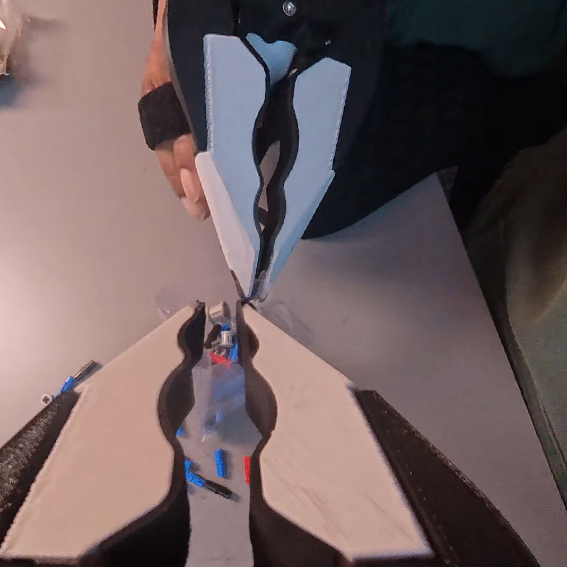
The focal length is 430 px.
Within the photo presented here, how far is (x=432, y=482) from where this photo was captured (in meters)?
0.07

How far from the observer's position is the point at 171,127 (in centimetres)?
19.9

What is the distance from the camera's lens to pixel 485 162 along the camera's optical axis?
0.33m

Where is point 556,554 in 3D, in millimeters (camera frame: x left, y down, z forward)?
(-140, 143, 222)

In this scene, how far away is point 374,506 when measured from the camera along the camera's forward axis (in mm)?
68

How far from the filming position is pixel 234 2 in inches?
7.05

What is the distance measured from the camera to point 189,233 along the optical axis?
0.947ft

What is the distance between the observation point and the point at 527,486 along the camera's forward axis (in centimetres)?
23.5

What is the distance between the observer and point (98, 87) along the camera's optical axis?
1.085ft

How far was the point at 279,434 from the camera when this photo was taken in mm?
82
